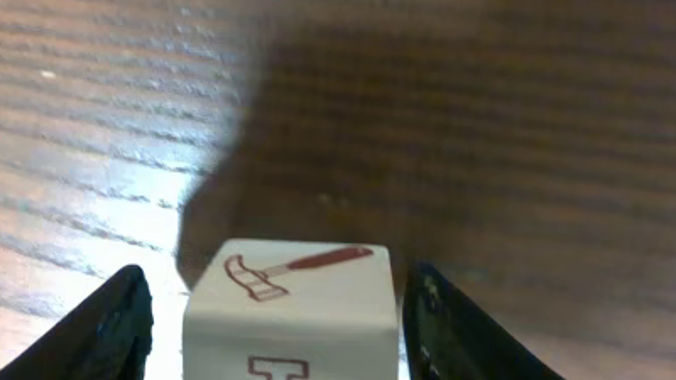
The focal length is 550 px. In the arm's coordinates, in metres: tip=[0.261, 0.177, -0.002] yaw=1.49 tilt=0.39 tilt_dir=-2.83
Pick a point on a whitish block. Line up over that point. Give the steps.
Whitish block: at (289, 333)
Where the gripper would land: (265, 311)
Gap right in the image ≈ 0.006 m
Gap up in the image ≈ 0.004 m
Image right, in the arm's axes = (cos(yaw), sin(yaw)) = (cos(1.49), sin(1.49)) = (0.081, 0.997)
Image up, in the arm's axes = (-sin(yaw), cos(yaw)) = (-0.997, 0.081)
Move = gap right × image right + gap up × image up = 0.006 × (0.081, 0.997) + 0.004 × (-0.997, 0.081) = (-0.004, 0.006) m
New position = tip + move = (0.261, 0.177) + (-0.004, 0.006) = (0.257, 0.183) m
Distance to move = √((-0.004)² + 0.006²) = 0.007 m
Lined up before the move (within 0.02 m)? 0.007 < 0.02, so yes
